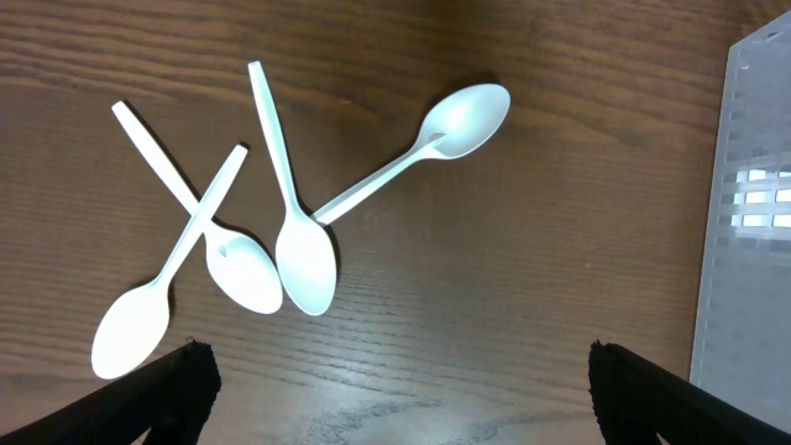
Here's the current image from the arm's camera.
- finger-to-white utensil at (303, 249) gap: 17.5 cm
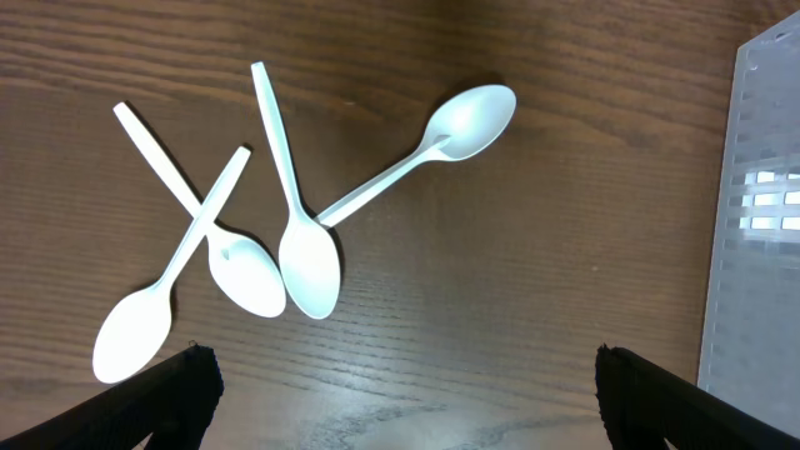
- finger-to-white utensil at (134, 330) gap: 23.6 cm
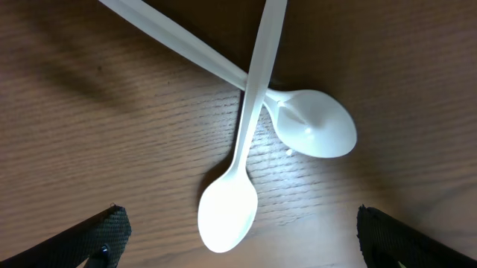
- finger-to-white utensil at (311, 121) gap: 7.5 cm
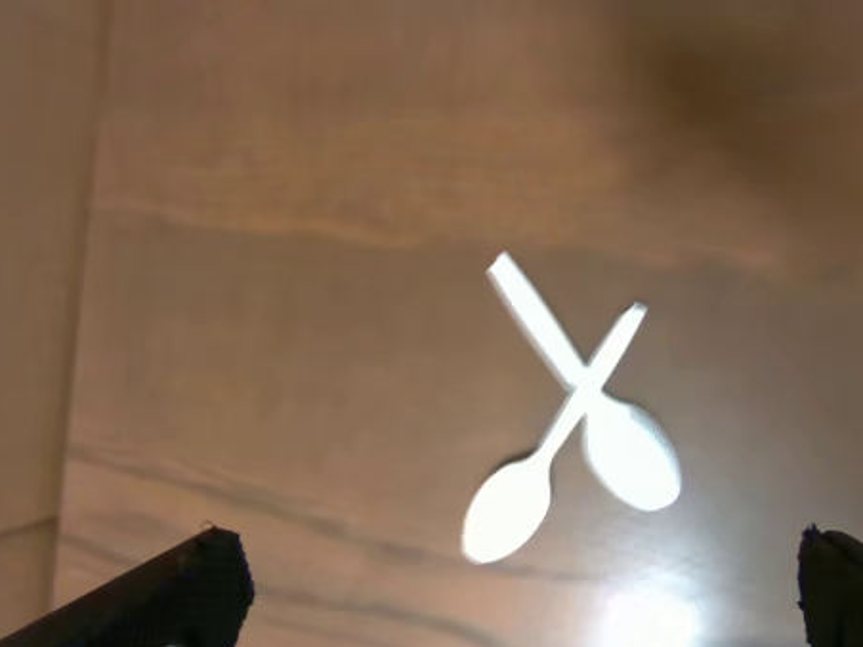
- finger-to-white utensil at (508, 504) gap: 27.0 cm
